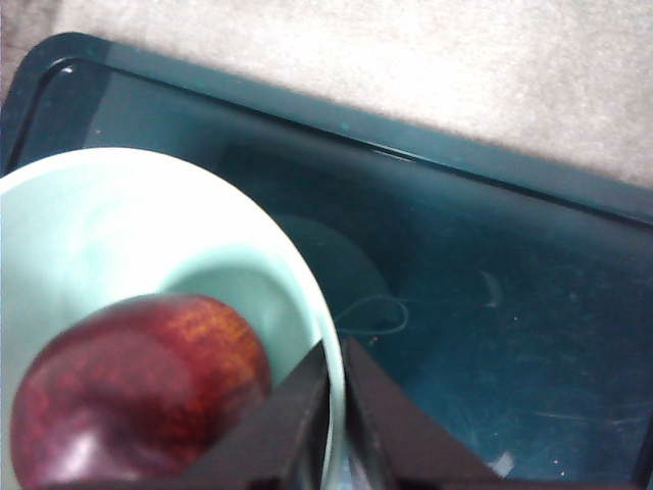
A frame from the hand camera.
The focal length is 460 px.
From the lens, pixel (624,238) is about 5.4 in away.
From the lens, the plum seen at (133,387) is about 4.2 in away.
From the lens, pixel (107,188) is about 5.0 in away.
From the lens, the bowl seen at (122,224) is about 5.5 in away.
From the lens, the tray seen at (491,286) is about 5.7 in away.
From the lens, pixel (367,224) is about 6.1 in away.
